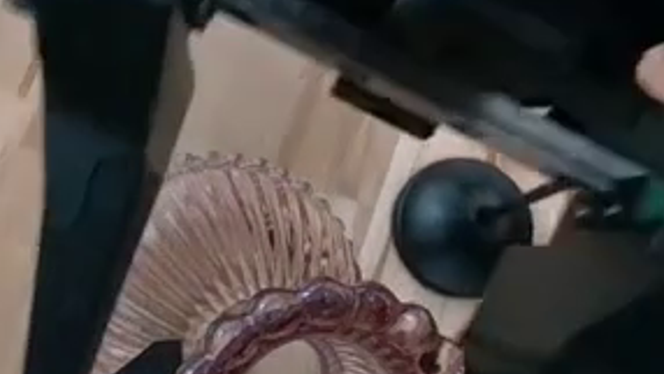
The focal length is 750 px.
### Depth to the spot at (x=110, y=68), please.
Around 102 mm.

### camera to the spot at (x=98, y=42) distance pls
Around 101 mm.

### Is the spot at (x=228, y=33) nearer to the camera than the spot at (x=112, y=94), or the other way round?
The spot at (x=112, y=94).

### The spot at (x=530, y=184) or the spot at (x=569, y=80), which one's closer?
The spot at (x=569, y=80).

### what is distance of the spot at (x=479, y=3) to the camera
Around 99 mm.

